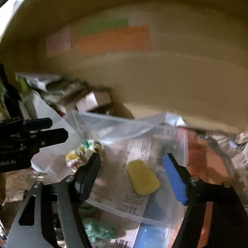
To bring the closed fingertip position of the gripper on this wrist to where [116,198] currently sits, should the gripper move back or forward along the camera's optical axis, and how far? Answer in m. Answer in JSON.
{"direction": "forward", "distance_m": 0.046}

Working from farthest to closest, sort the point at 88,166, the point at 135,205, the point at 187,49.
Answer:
the point at 187,49
the point at 135,205
the point at 88,166

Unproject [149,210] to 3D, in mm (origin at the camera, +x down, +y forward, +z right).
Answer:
(140, 151, 38)

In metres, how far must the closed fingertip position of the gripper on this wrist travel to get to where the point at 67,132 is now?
0.087

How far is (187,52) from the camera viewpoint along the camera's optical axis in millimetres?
190

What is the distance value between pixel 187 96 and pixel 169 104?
0.168 ft

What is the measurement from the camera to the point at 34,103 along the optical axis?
26.4cm

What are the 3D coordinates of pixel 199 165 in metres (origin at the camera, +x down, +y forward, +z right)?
(0.087, 0.201, 0.158)

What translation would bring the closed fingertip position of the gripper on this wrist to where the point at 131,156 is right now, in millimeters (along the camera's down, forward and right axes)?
(31, 117, 6)

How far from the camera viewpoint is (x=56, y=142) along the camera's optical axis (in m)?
0.122

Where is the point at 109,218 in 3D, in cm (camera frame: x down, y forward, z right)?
(15.0, 14.2, -2.6)

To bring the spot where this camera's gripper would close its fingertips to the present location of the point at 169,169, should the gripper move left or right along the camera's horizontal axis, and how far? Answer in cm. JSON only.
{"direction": "right", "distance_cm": 3.2}

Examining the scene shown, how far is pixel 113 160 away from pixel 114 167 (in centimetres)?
1.8

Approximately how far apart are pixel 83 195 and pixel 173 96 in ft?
0.896

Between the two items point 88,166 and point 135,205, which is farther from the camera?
point 135,205

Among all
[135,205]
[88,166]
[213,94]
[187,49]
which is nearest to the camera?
[88,166]

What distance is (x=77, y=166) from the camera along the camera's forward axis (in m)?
0.206

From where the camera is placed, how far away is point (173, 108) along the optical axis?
0.282 metres

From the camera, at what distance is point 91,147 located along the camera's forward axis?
0.241 metres

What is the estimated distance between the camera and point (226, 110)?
21.2 centimetres

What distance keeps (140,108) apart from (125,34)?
205mm

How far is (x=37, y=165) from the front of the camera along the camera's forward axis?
166 mm

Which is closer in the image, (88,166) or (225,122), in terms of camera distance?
(88,166)

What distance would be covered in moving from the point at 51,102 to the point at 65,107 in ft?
0.150

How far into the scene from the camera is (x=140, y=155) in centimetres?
24.5

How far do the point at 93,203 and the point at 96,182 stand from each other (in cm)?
9.6

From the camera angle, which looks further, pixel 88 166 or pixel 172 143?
pixel 172 143
